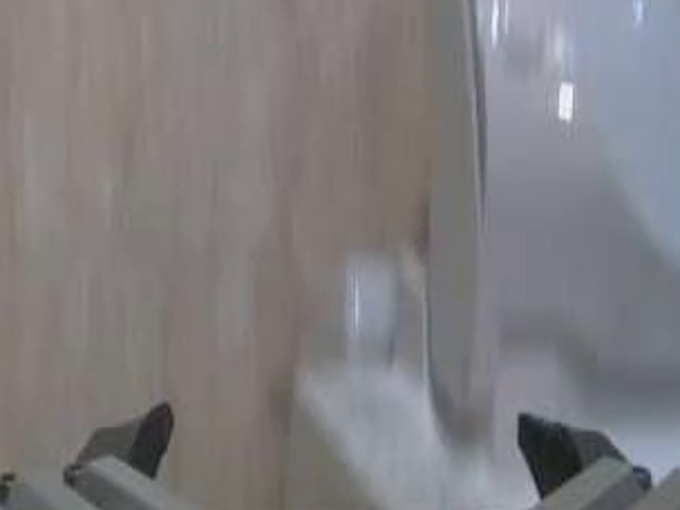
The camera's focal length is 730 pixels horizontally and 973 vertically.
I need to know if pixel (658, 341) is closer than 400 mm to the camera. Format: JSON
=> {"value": false}
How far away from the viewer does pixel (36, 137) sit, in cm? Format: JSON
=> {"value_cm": 65.7}
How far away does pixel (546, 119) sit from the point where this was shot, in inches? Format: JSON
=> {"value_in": 20.1}
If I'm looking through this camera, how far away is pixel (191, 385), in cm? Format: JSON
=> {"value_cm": 70.0}
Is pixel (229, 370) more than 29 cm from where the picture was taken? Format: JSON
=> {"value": true}
